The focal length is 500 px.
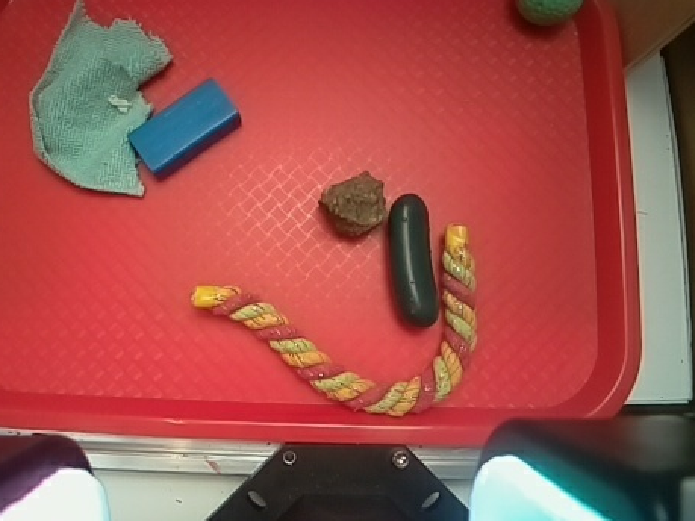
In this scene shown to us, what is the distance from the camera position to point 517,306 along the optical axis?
1.001 ft

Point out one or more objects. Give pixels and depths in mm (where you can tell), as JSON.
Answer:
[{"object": "solid bright blue rectangular block", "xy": [186, 127], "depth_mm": 285}, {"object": "pale grey-blue woven cloth", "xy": [91, 100], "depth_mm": 284}, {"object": "braided rope toy", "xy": [338, 388]}]

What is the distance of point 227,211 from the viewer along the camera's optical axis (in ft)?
0.96

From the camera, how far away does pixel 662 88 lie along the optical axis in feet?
1.13

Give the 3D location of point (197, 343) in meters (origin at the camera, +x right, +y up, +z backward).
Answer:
(-0.085, -0.047, -0.279)

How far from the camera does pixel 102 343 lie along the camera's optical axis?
0.895 feet

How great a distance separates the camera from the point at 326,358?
0.28m

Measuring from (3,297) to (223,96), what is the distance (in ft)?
0.59

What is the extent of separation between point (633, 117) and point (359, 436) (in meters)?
0.27

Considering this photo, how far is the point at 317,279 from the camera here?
29.3 cm

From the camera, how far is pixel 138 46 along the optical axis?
29.5 cm

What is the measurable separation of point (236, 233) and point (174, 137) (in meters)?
0.07

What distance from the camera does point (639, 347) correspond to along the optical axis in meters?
0.30

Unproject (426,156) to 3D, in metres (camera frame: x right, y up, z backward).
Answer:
(0.047, 0.062, -0.312)

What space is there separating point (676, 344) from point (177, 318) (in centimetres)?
30.3
